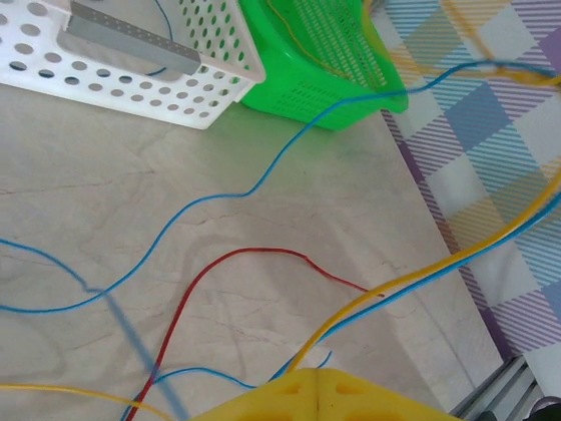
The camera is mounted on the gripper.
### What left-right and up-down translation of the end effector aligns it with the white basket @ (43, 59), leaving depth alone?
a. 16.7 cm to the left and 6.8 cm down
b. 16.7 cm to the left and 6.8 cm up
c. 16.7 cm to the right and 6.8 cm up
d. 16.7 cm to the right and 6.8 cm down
b

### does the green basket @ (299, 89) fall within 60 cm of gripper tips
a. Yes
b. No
a

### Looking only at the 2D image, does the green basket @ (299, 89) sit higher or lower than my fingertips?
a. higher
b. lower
a

